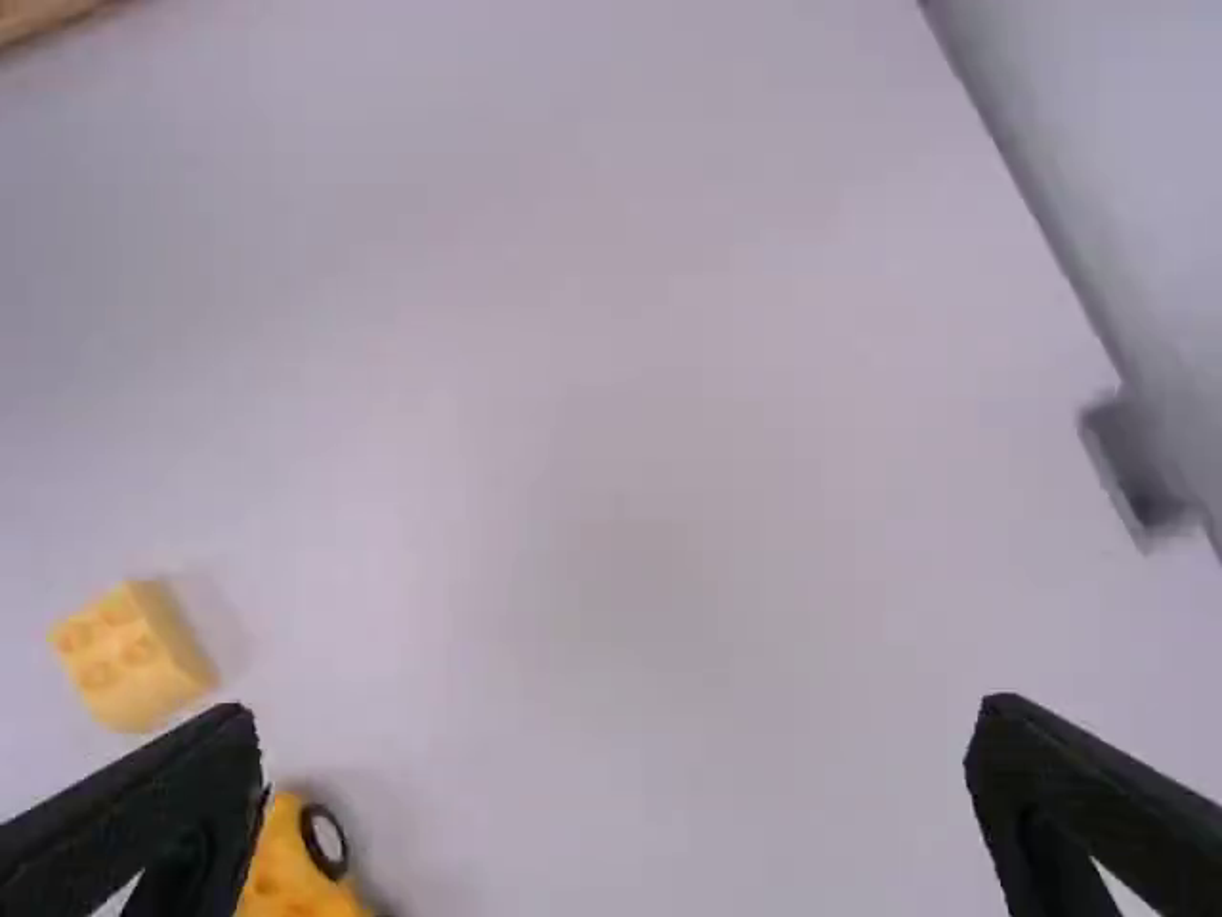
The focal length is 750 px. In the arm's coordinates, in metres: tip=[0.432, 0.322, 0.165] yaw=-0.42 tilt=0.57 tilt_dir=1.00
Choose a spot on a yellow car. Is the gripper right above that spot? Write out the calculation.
Yellow car: at (298, 877)
Where the gripper would land: (568, 615)
Gap right in the picture ~ -0.090 m
Gap up in the picture ~ -0.082 m
Picture right, in the arm's axes = (cos(yaw), sin(yaw)) = (cos(-0.42), sin(-0.42)) = (0.913, -0.408)
Picture up, in the arm's axes = (-sin(yaw), cos(yaw)) = (0.408, 0.913)
Move = gap right * picture right + gap up * picture up = -0.090 * (0.913, -0.408) + (-0.082) * (0.408, 0.913) = (-0.116, -0.038) m
Target = tip + move = (0.432, 0.322) + (-0.116, -0.038) = (0.316, 0.284) m
Length of the move = sqrt((-0.116)**2 + (-0.038)**2) = 0.122 m
Lined up (within 0.02 m)? 0.122 >= 0.02, so no
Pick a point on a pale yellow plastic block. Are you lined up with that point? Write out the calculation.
Pale yellow plastic block: at (128, 654)
Where the gripper would land: (568, 615)
Gap right in the picture ~ -0.152 m
Gap up in the picture ~ -0.010 m
Picture right, in the arm's axes = (cos(yaw), sin(yaw)) = (cos(-0.42), sin(-0.42)) = (0.913, -0.408)
Picture up, in the arm's axes = (-sin(yaw), cos(yaw)) = (0.408, 0.913)
Move = gap right * picture right + gap up * picture up = -0.152 * (0.913, -0.408) + (-0.010) * (0.408, 0.913) = (-0.143, 0.053) m
Target = tip + move = (0.432, 0.322) + (-0.143, 0.053) = (0.289, 0.375) m
Length of the move = sqrt((-0.143)**2 + 0.053**2) = 0.153 m
Lined up (within 0.02 m)? 0.153 >= 0.02, so no
